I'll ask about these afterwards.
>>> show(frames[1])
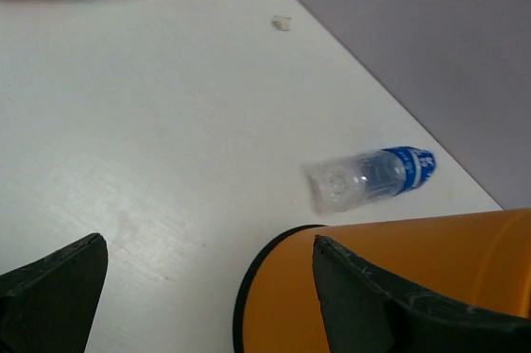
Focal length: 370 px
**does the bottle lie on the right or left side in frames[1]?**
right

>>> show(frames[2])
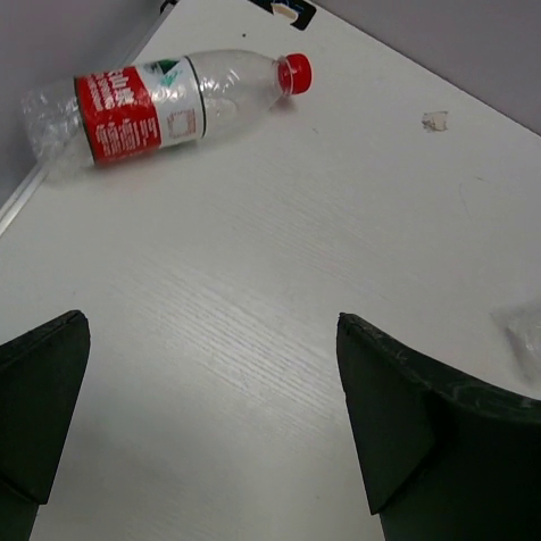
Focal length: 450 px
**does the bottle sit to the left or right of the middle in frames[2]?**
left

